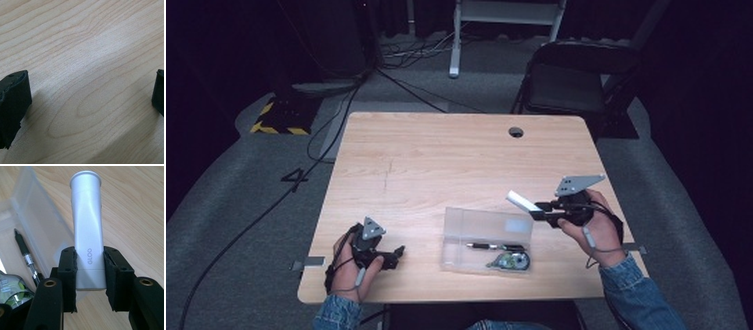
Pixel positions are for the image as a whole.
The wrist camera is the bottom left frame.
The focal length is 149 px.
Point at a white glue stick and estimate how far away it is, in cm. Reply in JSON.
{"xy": [87, 230], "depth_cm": 10.2}
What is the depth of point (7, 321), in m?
0.05
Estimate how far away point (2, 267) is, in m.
0.22
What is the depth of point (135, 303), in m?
0.07
